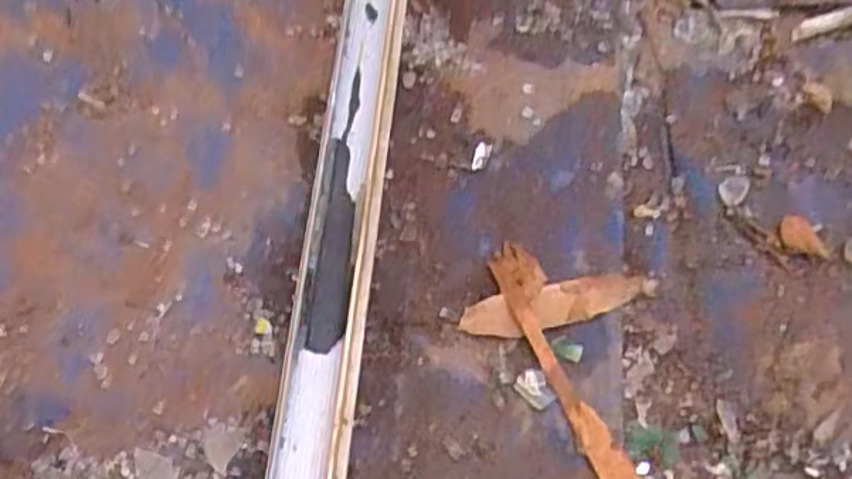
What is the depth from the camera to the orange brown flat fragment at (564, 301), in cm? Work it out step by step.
Edge pixels: (458, 327), (646, 285)
Actual span across the view ≈ 11.7 cm
Apparent span = √((646 - 458)² + (327 - 285)²) = 193 px
Focal length ≈ 820 px
Distance = focal length · actual span / apparent span = 820 · 11.7 / 193 = 49.7 cm
